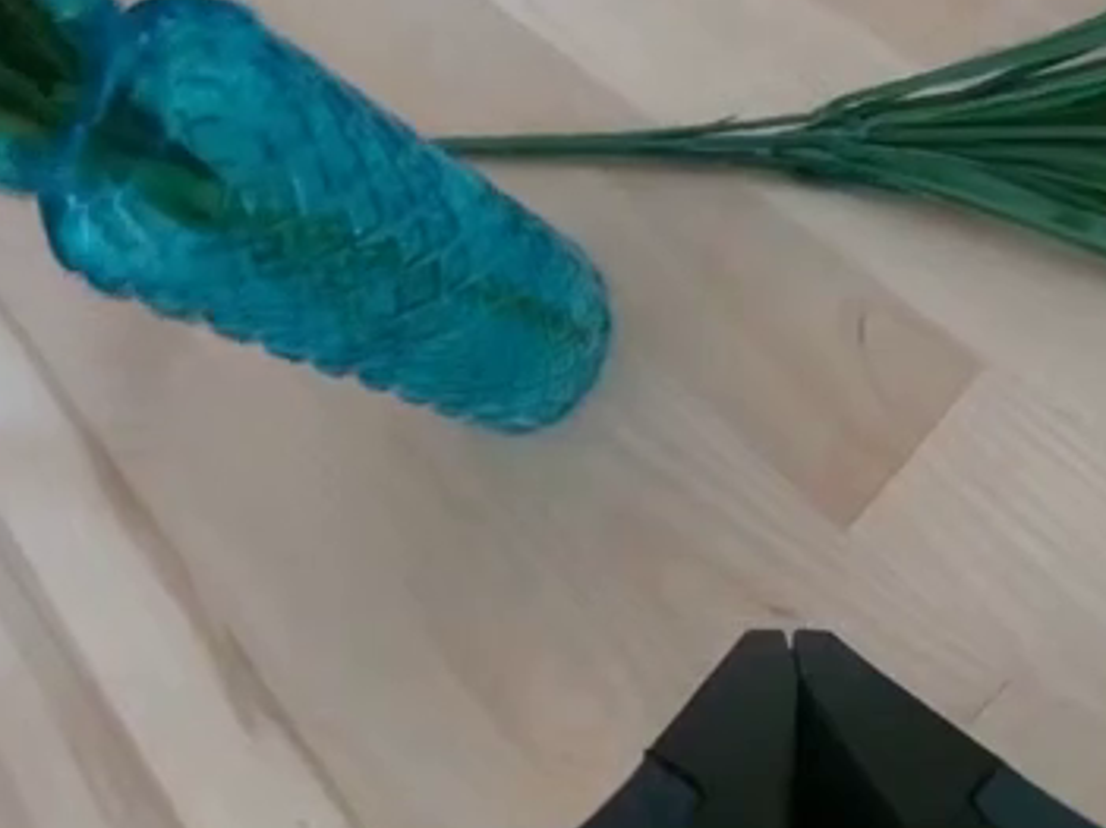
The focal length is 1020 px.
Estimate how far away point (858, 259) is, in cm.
23.2
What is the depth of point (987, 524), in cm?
21.0
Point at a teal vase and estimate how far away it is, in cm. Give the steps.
Pixel: (373, 266)
Endpoints: (240, 339), (361, 97)
Apparent span = √((361 − 240)² + (339 − 97)²) = 271 px
Physical span ≈ 4.6 cm
Distance from the camera = focal length × physical span ÷ apparent span = 1020 × 4.6 ÷ 271 = 17.3 cm
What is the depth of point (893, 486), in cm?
22.0
